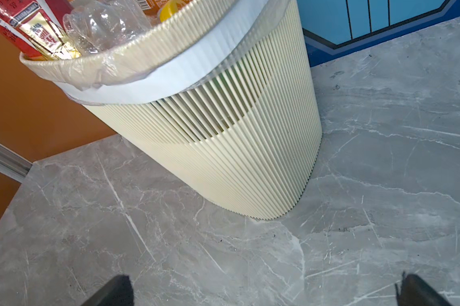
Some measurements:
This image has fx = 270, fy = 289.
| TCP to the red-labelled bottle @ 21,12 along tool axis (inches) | 7.2 |
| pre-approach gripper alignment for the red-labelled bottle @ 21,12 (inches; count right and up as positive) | (-7.8, +2.8) |
